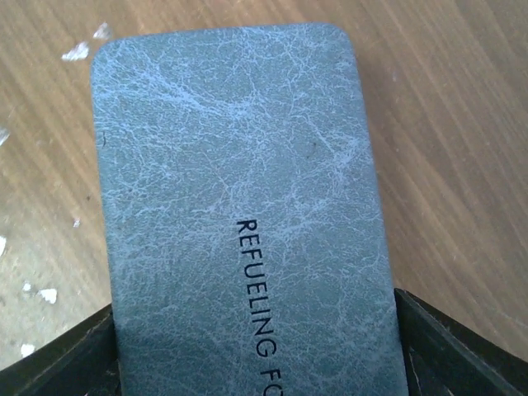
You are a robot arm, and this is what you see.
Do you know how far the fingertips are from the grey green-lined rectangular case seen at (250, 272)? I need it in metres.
0.029 m
